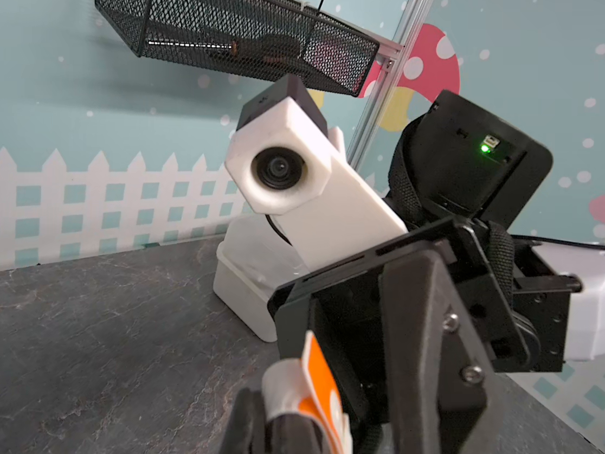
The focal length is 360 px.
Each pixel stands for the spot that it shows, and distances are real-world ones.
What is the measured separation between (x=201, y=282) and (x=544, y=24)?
75.2 cm

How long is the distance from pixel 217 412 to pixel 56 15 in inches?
19.20

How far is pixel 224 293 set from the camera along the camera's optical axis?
0.551m

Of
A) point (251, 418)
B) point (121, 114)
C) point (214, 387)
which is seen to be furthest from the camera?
point (121, 114)

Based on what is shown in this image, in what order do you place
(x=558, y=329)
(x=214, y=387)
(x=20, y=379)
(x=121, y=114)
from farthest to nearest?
(x=121, y=114) > (x=214, y=387) > (x=20, y=379) > (x=558, y=329)

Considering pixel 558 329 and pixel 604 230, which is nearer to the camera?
pixel 558 329

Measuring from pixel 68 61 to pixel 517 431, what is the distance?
2.711ft

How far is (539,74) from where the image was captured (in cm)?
70.9

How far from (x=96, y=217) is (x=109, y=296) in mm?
140

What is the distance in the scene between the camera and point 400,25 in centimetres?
83.9

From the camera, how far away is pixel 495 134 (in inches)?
7.83

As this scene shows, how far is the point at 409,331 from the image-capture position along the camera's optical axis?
115 mm

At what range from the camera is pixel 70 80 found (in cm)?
44.4

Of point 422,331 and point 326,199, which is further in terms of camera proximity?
point 326,199

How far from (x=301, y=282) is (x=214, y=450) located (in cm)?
31.8

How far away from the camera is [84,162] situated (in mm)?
514

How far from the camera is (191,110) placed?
2.012 ft

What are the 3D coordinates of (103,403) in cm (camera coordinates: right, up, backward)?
(-22.0, -18.0, -38.8)

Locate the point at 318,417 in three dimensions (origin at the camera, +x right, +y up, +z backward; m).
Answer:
(0.003, -0.040, -0.085)

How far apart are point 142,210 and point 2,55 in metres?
0.307

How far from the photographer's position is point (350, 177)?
15.3cm

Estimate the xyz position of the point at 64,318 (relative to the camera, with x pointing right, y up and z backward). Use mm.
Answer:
(-311, -112, -450)

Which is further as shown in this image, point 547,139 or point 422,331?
point 547,139
